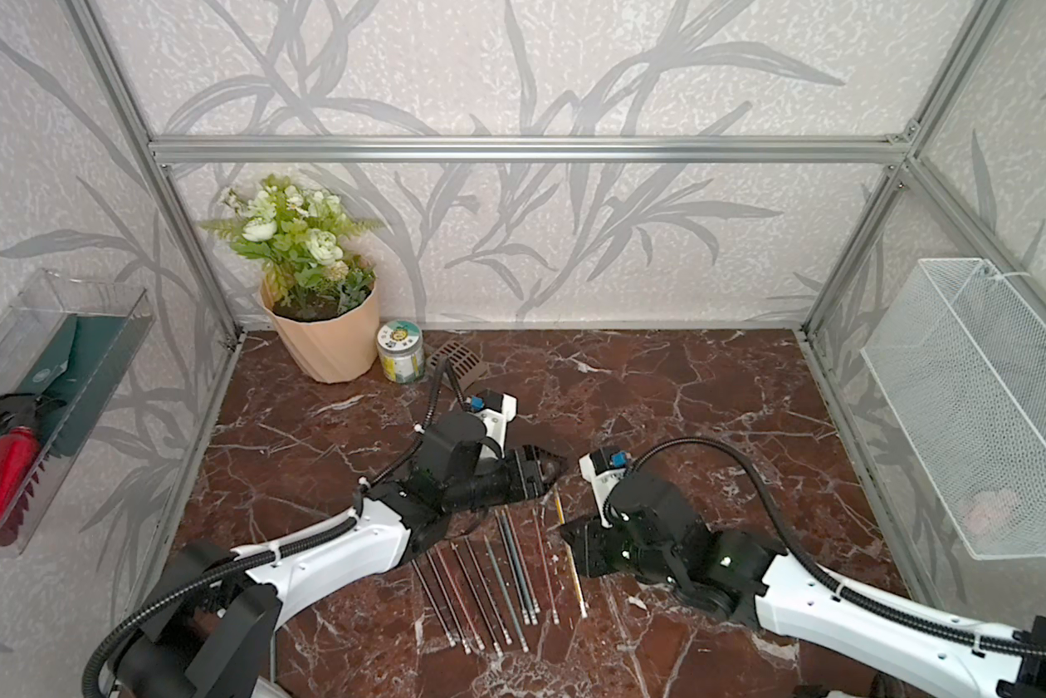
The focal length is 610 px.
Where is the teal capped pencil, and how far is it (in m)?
(496, 567), 0.911 m
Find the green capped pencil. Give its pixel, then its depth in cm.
(508, 523), 95.3 cm
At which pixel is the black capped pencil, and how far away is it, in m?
(477, 598), 0.880 m
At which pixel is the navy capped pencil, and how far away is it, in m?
(525, 617), 0.862 m
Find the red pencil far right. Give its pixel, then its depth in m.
(540, 531), 0.948 m
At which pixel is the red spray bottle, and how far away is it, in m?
(8, 444), 0.621 m
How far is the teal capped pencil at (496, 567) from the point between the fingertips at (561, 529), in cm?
16.0
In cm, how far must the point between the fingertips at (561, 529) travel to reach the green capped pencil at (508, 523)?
16.6
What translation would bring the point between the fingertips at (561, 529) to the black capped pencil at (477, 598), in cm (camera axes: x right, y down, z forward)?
-11.2, 11.8, 7.7
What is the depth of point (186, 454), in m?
1.102
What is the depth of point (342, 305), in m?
1.057
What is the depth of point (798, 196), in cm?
105.2
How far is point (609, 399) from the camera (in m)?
1.124
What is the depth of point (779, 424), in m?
1.083
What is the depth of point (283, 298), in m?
1.086
